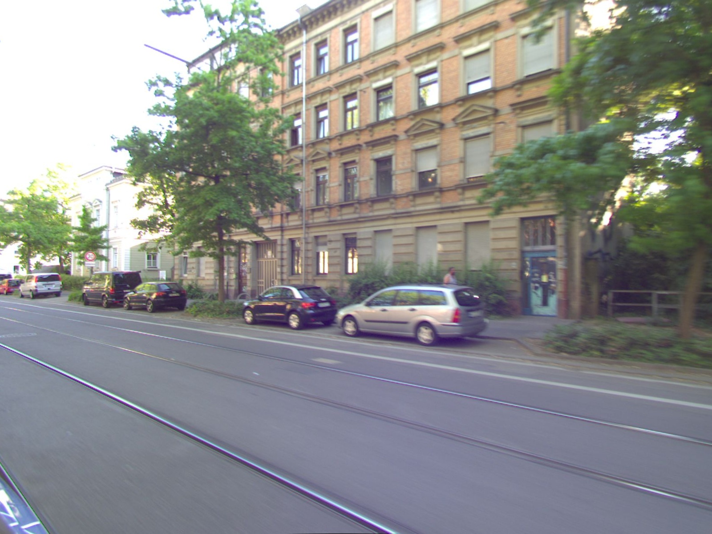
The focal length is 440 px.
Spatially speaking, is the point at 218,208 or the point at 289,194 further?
the point at 289,194

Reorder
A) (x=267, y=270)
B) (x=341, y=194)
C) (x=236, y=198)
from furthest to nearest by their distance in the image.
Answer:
1. (x=267, y=270)
2. (x=341, y=194)
3. (x=236, y=198)

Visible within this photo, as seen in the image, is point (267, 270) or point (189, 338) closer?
point (189, 338)

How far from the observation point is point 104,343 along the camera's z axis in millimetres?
10394

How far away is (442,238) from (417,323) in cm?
793

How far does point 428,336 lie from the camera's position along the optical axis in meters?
10.9

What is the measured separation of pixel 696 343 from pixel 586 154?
4.21 m

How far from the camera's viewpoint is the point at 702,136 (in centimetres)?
807

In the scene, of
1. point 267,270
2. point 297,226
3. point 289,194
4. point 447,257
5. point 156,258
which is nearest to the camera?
point 289,194

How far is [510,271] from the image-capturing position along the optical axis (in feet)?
54.2

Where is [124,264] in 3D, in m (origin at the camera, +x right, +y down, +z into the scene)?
(-20.51, -0.25, 38.90)

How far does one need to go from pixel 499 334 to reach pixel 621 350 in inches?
147

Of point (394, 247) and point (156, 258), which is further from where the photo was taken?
point (156, 258)

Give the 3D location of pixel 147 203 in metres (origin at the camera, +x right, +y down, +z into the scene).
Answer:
(-16.12, -4.81, 34.07)

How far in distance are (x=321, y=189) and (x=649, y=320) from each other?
51.7 ft

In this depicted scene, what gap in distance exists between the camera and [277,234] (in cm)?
2504

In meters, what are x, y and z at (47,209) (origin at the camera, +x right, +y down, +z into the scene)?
(-27.75, -5.01, 39.32)

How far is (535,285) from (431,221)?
4855 millimetres

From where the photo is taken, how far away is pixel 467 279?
53.6 ft

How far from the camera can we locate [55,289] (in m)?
33.7

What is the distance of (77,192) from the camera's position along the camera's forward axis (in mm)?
48478

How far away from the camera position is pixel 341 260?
2210cm

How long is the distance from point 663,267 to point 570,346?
9400 mm
